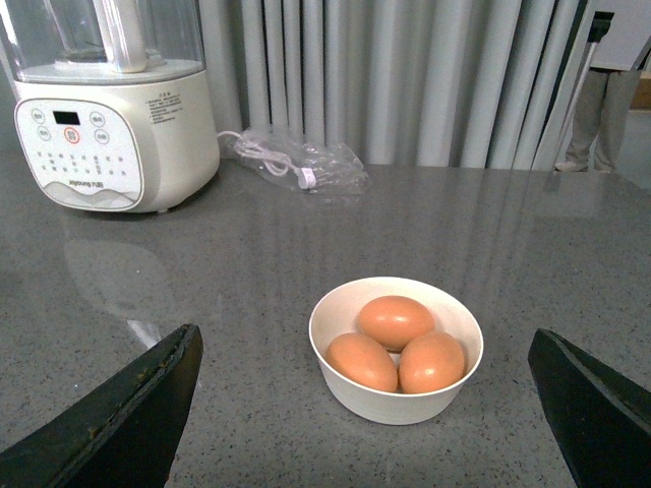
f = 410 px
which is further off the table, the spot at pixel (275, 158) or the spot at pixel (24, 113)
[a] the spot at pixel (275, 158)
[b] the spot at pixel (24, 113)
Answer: [b]
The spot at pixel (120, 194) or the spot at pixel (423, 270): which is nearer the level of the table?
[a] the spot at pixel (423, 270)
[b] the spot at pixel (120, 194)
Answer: [a]
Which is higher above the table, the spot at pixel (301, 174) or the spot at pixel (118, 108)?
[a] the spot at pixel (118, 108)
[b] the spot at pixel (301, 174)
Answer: [a]
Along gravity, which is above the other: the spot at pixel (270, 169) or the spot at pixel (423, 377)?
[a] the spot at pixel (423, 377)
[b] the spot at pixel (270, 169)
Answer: [a]
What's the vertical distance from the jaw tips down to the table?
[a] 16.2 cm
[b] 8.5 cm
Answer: [a]
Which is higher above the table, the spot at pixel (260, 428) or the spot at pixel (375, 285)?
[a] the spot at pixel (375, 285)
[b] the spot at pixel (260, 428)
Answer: [a]
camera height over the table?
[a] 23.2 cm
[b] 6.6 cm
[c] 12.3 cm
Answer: [a]
